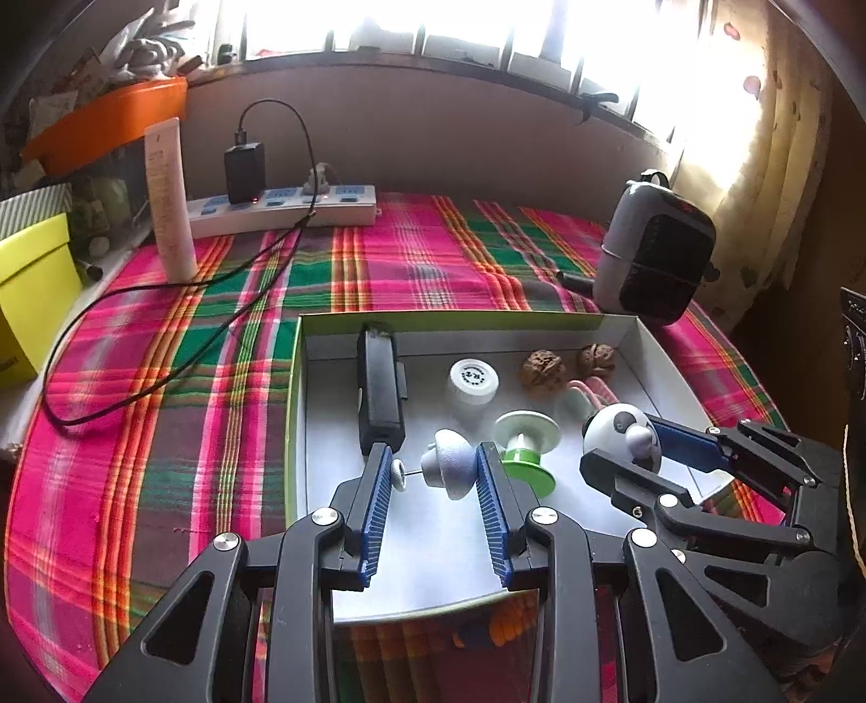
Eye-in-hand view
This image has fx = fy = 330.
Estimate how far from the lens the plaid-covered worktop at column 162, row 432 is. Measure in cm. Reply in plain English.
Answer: The distance between the lens and the plaid-covered worktop at column 162, row 432 is 13.9 cm.
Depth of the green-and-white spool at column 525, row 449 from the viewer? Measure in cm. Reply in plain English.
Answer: The green-and-white spool at column 525, row 449 appears at a camera distance of 14.2 cm.
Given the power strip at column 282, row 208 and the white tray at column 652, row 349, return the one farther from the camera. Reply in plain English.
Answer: For the power strip at column 282, row 208 versus the white tray at column 652, row 349, the deeper object is the power strip.
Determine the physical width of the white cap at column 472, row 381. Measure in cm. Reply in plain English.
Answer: In reality, the white cap at column 472, row 381 is 2.7 cm wide.
